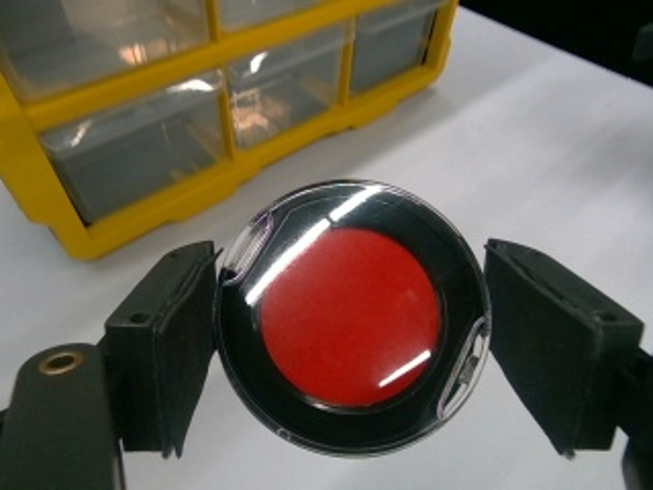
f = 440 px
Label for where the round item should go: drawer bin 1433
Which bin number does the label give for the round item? The label says it should go in drawer bin 1433.
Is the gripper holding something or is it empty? The gripper is holding a round object between its two jaws.
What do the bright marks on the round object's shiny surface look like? White streaks of reflected light
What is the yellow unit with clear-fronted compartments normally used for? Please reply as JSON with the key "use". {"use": "storing and sorting small items"}
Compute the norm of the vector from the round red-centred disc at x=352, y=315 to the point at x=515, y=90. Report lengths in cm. They're about 48.3 cm apart.
